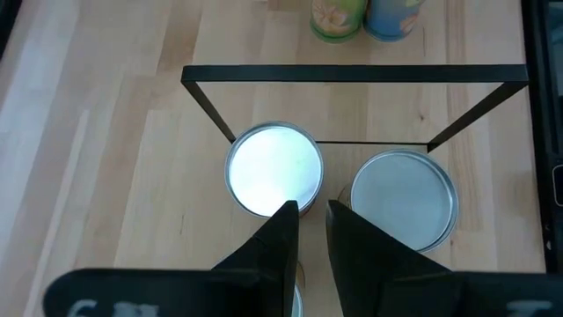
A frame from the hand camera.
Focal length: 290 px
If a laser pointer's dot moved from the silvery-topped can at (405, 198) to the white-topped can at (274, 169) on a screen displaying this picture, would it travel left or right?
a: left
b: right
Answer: a: left
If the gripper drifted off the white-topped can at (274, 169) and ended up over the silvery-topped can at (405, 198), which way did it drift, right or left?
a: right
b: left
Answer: a: right
